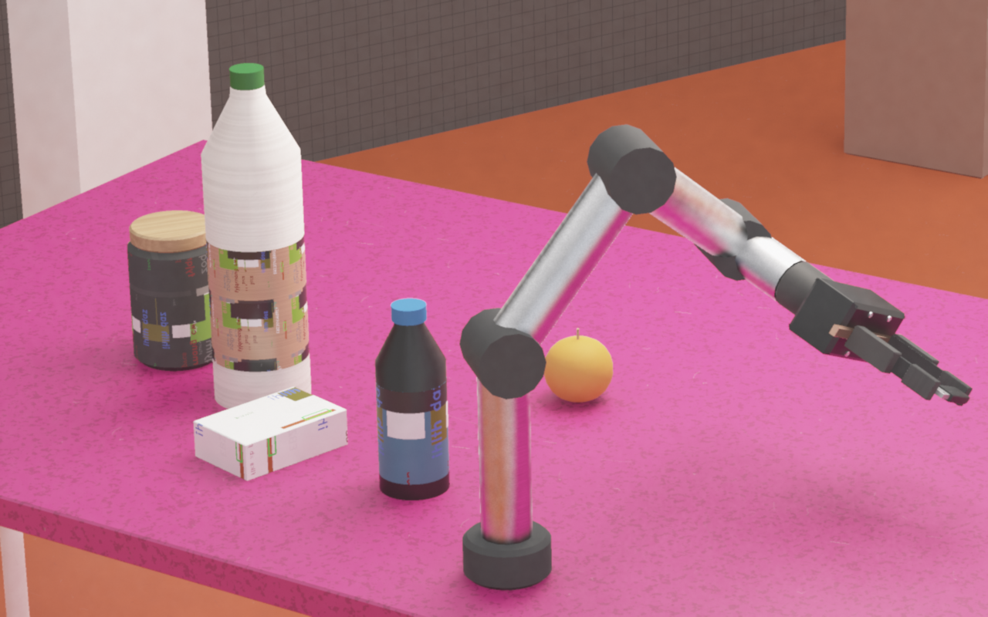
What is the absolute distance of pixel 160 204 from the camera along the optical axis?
11.866 feet

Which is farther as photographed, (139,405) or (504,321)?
(139,405)

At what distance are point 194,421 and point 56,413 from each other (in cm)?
17.3

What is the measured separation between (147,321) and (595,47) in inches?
125.32

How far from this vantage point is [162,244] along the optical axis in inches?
123.47

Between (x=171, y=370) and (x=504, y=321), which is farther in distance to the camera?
(x=171, y=370)

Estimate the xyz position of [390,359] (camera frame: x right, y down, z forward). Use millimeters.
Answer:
(-87, 43, 2867)

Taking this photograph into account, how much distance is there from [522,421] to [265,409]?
14.83 inches

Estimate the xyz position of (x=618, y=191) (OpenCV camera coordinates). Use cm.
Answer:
(9.6, -9.0, 264.3)

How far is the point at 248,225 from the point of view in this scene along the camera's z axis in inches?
118.96

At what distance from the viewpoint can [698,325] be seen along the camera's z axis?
326.3 centimetres

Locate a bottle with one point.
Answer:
(255, 247)

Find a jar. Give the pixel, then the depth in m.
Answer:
[170, 291], 3.149 m

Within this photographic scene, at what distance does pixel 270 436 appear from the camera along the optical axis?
295.2cm

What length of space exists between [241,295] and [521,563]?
45.7 centimetres

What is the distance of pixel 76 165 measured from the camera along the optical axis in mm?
4596

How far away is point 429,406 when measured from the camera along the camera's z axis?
2.876 metres

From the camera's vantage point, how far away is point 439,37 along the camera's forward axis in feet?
19.913

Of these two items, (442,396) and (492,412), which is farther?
(442,396)
